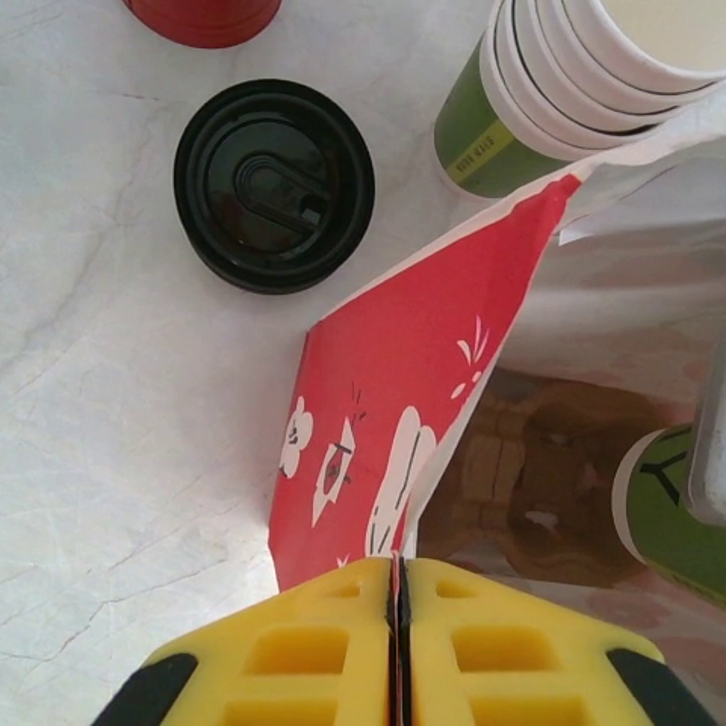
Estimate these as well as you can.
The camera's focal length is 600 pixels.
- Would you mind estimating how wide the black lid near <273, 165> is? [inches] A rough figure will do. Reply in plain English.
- The physical width of the black lid near <273, 165> comes out to 4 inches.
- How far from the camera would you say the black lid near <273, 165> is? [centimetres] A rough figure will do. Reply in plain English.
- Along the camera's viewing axis, the black lid near <273, 165> is 28 centimetres out.
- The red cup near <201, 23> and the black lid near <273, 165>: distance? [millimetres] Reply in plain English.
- The actual distance between the red cup near <201, 23> and the black lid near <273, 165> is close to 93 millimetres.
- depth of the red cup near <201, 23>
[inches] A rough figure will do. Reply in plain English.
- The red cup near <201, 23> appears at a camera distance of 12 inches.
